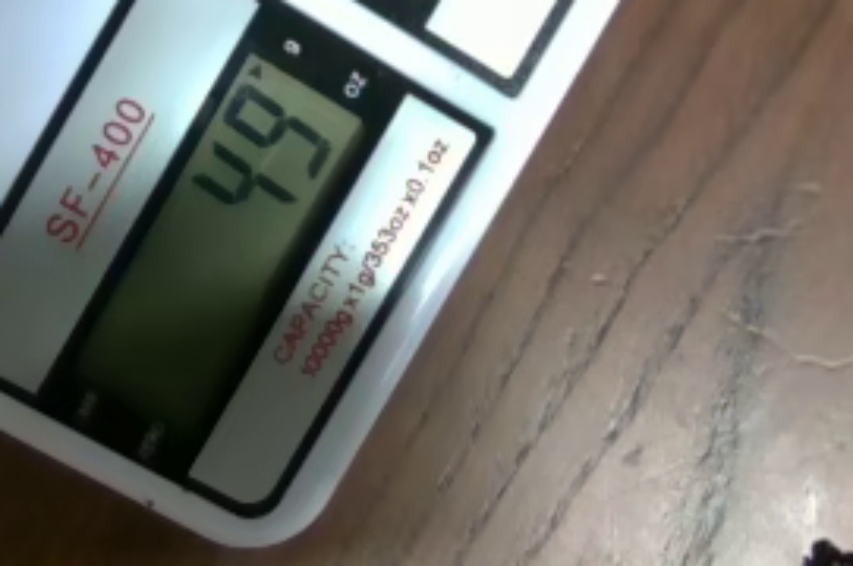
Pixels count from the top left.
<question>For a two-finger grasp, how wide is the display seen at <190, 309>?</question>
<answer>0.020 m</answer>
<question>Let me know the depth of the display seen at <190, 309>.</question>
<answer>0.148 m</answer>
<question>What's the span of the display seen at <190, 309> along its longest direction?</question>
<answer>0.053 m</answer>
